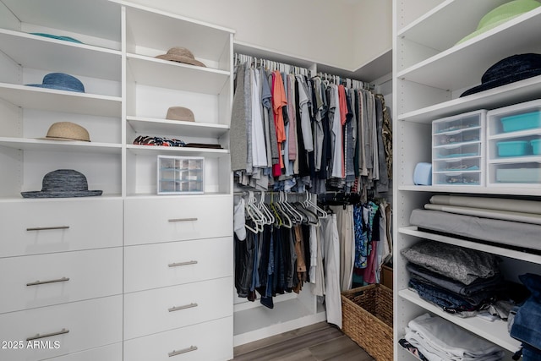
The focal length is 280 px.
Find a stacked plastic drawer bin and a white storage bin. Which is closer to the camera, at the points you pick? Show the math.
Stacked plastic drawer bin: at (459, 150), depth ≈ 119.1 cm
White storage bin: at (180, 174), depth ≈ 167.7 cm
Depths: 119.1 < 167.7
Answer: stacked plastic drawer bin
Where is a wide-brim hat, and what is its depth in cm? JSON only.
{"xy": [62, 185], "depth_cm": 135.5}
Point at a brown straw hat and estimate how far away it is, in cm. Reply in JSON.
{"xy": [181, 56], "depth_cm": 157.3}
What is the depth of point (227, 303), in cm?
161.7
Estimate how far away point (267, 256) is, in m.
1.686
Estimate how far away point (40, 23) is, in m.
1.542
